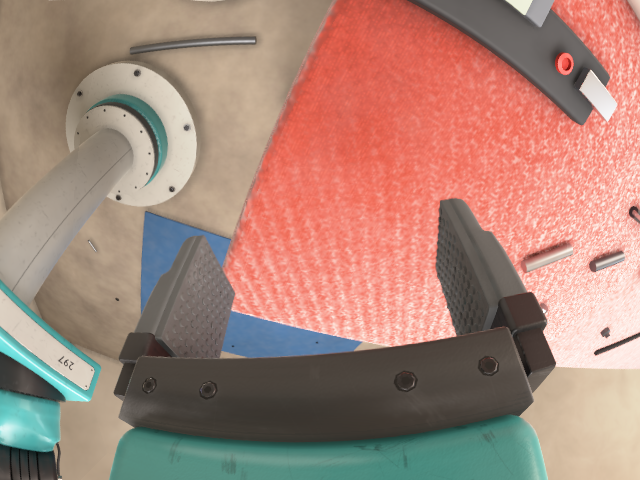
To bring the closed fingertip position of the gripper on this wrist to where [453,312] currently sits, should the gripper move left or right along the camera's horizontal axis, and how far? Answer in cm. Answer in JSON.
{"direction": "right", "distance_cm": 4.9}

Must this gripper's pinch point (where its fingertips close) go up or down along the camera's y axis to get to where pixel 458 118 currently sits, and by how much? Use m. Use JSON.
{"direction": "up", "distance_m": 0.095}

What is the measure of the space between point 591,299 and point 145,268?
1.57 metres

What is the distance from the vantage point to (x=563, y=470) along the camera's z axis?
174.7 cm

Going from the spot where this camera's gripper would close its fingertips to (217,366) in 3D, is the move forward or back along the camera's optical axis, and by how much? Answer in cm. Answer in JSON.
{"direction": "back", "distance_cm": 6.4}

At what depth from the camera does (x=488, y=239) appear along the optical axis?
0.298 ft

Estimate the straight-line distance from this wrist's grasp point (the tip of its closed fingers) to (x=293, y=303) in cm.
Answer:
21.1

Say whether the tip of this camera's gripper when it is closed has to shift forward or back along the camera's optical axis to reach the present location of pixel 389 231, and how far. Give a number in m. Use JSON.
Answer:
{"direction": "forward", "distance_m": 0.140}

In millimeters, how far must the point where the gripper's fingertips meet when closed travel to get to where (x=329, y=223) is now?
134

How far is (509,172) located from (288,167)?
0.614 feet

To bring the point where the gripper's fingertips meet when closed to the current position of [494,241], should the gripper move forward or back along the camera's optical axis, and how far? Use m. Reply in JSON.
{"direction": "back", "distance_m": 0.042}

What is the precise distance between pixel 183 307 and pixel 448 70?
21.1cm

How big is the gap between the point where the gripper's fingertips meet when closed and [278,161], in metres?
0.12

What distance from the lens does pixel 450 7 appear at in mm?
140

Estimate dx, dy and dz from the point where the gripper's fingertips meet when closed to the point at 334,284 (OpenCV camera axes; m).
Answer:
(0.012, 0.039, 0.182)

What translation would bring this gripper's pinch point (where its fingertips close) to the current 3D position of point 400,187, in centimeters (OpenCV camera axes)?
(6.2, -4.7, 11.2)

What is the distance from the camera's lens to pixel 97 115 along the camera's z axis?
28.70 inches

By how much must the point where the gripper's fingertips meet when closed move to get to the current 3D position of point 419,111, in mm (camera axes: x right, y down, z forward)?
(68, -96, 71)

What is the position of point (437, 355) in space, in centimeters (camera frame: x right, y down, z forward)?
(2.5, 2.4, 6.0)

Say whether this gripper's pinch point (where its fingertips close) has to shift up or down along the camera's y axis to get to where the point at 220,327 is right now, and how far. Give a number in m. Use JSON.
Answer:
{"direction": "down", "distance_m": 0.032}
